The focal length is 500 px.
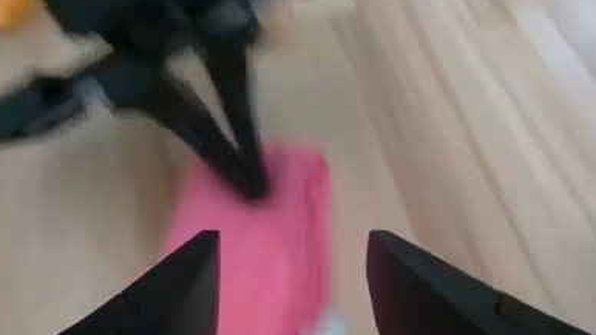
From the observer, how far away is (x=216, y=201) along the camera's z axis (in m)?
0.247

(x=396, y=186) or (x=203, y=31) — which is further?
(x=396, y=186)

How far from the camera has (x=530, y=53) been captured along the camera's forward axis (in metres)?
0.322

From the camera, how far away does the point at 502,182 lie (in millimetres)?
273

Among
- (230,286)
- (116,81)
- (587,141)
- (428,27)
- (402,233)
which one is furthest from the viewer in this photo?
(428,27)

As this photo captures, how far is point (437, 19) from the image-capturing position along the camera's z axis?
1.086ft

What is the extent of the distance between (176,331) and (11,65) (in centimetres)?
27.9

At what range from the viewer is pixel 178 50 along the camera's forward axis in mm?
206

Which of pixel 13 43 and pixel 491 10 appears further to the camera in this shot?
pixel 491 10

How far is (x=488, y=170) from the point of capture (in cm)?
27.6

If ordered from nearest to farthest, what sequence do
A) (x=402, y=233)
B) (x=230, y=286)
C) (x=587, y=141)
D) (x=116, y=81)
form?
(x=116, y=81) < (x=230, y=286) < (x=402, y=233) < (x=587, y=141)

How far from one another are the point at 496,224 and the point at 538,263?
0.083ft

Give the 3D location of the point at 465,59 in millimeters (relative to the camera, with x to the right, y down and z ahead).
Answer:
(101, -66, 315)

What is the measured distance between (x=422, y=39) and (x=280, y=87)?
3.86 inches

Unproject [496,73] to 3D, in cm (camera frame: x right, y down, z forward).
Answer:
(11.8, -5.7, 31.1)

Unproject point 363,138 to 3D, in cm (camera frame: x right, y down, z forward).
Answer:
(3.5, -1.6, 28.0)

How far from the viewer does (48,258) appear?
231mm

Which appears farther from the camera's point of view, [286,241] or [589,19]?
[589,19]

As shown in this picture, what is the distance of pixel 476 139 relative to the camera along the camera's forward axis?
28.6 centimetres

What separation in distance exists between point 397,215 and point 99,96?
15.6 centimetres

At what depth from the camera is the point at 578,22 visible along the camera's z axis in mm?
338

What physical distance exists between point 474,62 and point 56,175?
25.1 cm

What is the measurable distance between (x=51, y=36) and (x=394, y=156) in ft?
0.723
